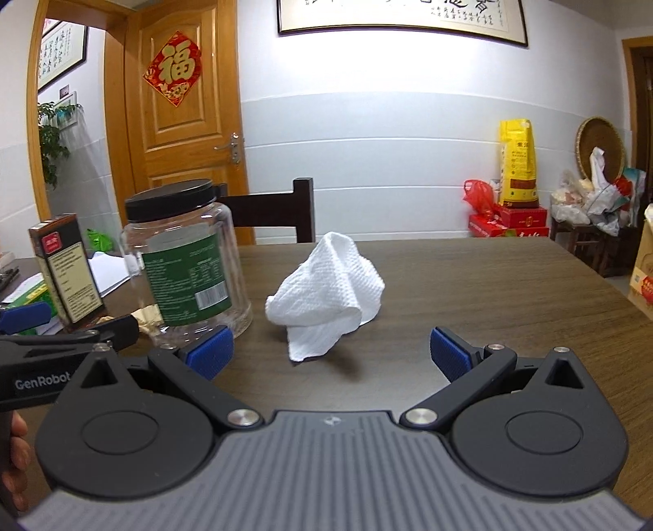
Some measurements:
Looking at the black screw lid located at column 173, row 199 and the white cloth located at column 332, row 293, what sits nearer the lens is the black screw lid.
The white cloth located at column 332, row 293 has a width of 12.1 centimetres.
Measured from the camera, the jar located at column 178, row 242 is 23.8 centimetres away.
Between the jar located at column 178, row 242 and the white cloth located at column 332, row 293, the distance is 14.3 centimetres.
